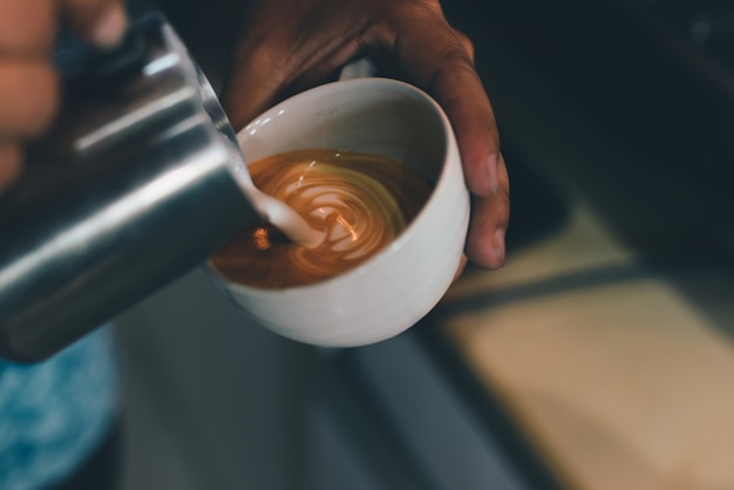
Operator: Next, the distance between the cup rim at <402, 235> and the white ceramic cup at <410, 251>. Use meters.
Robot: 0.007 m
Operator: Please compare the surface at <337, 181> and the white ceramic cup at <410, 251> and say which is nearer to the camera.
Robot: The white ceramic cup at <410, 251> is nearer.
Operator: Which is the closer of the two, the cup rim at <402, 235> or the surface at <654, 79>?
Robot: Looks like the cup rim at <402, 235>.
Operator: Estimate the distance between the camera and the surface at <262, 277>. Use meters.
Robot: 0.413 m.
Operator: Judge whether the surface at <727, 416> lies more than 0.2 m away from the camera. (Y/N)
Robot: Y
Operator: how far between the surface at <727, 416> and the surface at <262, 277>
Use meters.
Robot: 0.225 m or so.
